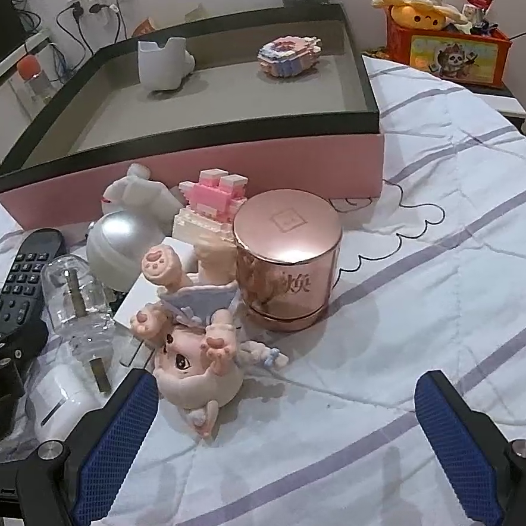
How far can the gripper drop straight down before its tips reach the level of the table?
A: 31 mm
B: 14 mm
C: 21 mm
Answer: A
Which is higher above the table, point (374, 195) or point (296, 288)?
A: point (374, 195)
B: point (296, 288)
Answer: B
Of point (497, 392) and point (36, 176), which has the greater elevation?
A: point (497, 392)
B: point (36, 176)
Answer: B
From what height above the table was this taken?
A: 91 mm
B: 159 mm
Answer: B
